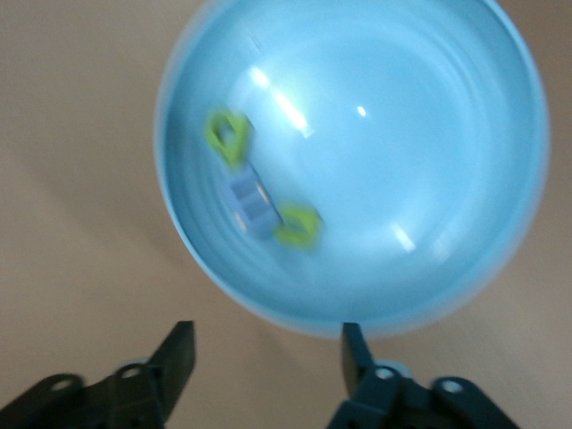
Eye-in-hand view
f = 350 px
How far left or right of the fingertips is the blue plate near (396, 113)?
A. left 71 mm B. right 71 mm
B
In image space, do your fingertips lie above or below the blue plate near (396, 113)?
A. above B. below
B
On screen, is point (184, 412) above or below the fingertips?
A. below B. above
A
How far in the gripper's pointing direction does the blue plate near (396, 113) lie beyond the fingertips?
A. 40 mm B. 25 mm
A
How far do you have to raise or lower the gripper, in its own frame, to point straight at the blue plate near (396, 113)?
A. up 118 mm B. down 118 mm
A
